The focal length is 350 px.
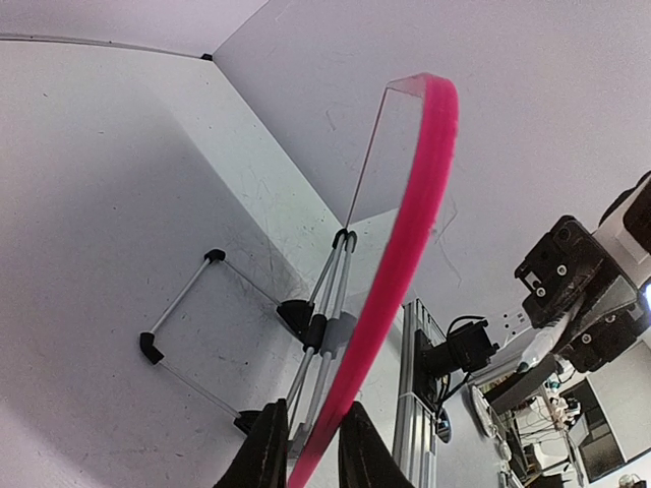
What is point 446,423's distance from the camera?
56.6cm

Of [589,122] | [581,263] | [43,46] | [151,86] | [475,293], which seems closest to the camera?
[581,263]

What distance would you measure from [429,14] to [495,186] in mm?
382

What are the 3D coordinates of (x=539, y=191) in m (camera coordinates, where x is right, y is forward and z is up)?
(0.476, 0.631, 0.098)

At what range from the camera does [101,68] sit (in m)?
0.355

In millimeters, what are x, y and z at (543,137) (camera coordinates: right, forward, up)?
(471, 593, 207)

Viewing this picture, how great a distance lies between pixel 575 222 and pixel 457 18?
1.905ft

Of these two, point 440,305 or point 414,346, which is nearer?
point 414,346

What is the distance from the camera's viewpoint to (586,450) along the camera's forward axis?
1.657m

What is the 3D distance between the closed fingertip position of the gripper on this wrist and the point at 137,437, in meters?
0.178

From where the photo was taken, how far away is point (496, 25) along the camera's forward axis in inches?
21.46

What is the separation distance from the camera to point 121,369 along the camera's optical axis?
0.210 m

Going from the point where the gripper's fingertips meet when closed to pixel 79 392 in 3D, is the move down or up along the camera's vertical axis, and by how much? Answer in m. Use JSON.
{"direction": "down", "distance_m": 0.050}

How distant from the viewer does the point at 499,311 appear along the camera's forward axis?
2.419ft

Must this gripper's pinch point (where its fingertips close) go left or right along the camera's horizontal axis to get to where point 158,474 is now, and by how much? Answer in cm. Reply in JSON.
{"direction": "left", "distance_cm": 10.9}

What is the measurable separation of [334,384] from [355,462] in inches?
0.73

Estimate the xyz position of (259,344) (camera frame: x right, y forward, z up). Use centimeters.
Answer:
(-5.9, 34.5, -11.0)

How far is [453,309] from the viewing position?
2.521 feet

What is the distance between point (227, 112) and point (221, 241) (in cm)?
31.3

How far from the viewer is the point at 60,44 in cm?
30.6

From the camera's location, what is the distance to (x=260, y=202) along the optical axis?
0.510 m

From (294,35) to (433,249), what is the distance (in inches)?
21.98

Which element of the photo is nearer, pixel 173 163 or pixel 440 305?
pixel 173 163

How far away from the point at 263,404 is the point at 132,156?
293 millimetres

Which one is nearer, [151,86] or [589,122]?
[151,86]

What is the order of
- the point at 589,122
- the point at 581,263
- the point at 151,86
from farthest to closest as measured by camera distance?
the point at 589,122
the point at 151,86
the point at 581,263

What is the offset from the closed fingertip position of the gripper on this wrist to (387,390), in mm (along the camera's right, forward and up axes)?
(109, 404, -187)
